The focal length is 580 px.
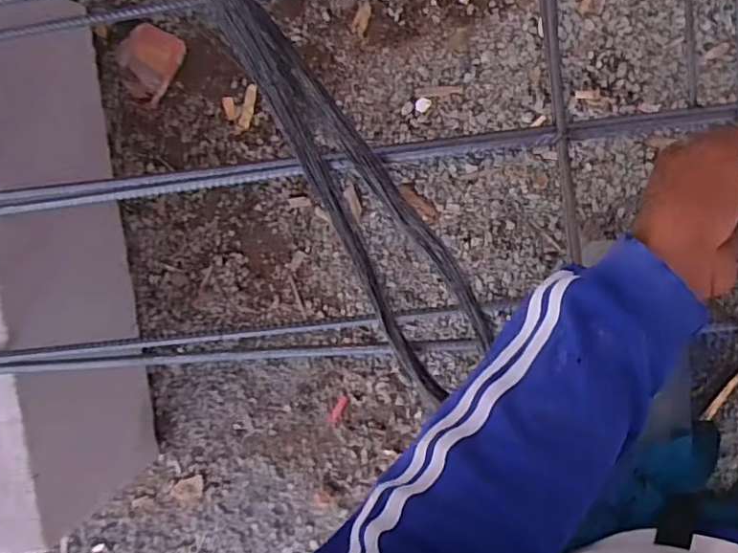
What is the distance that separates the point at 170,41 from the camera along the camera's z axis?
76.5cm

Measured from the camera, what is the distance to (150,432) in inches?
32.63

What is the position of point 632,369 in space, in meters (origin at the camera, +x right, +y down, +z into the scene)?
(0.140, 0.049, 0.294)

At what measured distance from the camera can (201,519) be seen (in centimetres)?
85.5

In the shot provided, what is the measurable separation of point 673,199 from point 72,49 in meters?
0.78

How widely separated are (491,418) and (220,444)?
59.5cm

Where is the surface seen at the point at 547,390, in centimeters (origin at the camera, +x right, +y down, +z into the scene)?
(9.5, 6.0, 30.3)

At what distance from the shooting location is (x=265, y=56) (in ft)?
1.46

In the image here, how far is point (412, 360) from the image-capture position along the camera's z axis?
479mm

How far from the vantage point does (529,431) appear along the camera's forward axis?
0.976ft

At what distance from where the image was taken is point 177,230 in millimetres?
807

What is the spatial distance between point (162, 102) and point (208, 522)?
1.799ft

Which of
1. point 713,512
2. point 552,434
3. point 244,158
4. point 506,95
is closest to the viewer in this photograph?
point 552,434

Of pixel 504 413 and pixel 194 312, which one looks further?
pixel 194 312

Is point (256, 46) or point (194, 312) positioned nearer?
point (256, 46)

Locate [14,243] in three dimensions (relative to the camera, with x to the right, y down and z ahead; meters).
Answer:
(-0.310, -0.036, 0.591)

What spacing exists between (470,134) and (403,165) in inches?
3.62

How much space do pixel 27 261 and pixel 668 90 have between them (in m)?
0.68

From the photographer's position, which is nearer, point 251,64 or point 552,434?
point 552,434

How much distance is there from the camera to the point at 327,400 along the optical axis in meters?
0.79

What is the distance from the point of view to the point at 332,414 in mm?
789

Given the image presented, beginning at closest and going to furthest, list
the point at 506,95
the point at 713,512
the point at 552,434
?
the point at 552,434 < the point at 713,512 < the point at 506,95

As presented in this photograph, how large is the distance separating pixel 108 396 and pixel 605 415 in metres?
0.59
